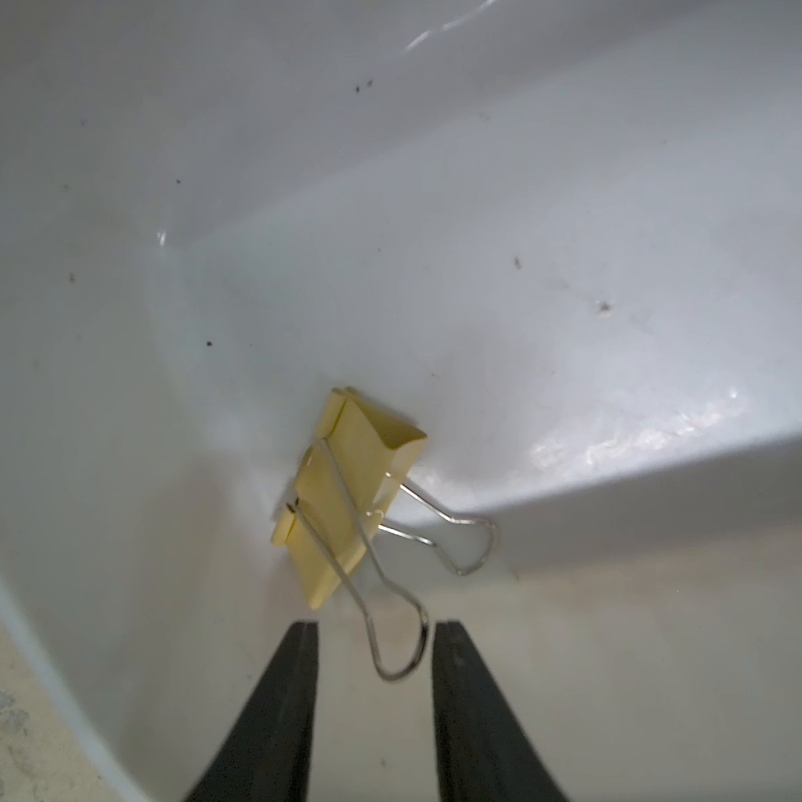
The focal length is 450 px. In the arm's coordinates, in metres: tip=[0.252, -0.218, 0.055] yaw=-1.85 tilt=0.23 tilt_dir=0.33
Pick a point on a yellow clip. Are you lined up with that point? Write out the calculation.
Yellow clip: at (375, 444)
Spot straight below the gripper: (396, 539)
Offset right in the image ≈ -0.004 m
Offset up in the image ≈ 0.032 m
Image right, in the arm's axes = (cos(yaw), sin(yaw)) = (cos(-1.85), sin(-1.85)) = (-0.276, -0.961)
Image up, in the arm's axes = (-sin(yaw), cos(yaw)) = (0.961, -0.276)
Move = offset right · image right + offset up · image up = -0.004 · (-0.276, -0.961) + 0.032 · (0.961, -0.276) = (0.032, -0.005) m
New position = tip + move = (0.252, -0.218) + (0.032, -0.005) = (0.284, -0.223) m
Distance to move = √(0.032² + (-0.005)²) = 0.032 m
Lined up (within 0.02 m)? 0.032 ≥ 0.02, so no
